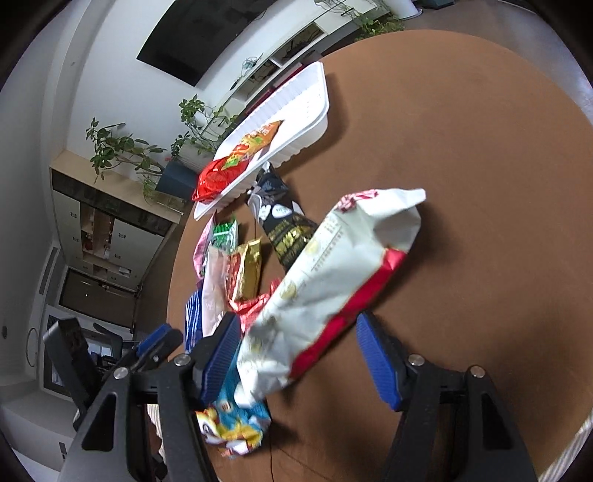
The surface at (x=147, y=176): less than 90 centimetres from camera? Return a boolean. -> false
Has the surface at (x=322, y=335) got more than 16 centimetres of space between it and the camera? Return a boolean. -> false
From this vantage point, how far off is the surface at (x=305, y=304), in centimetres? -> 11.3 centimetres
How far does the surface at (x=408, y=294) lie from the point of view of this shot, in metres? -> 0.110 metres
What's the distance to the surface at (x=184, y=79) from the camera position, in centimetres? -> 141.5 centimetres
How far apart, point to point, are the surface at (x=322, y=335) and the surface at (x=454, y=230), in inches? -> 3.7 inches
